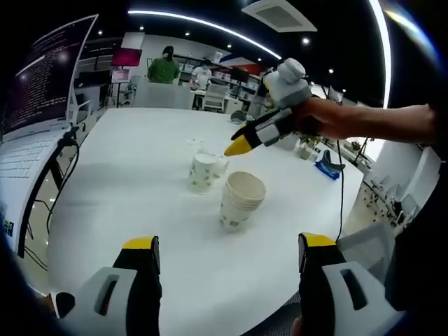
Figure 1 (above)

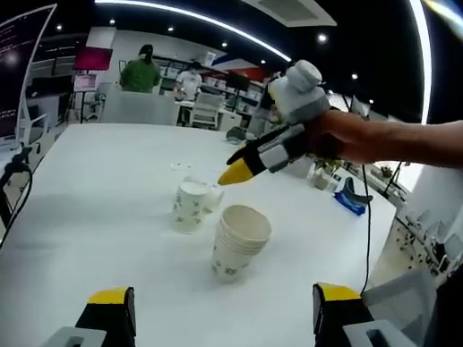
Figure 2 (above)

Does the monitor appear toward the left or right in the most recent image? left
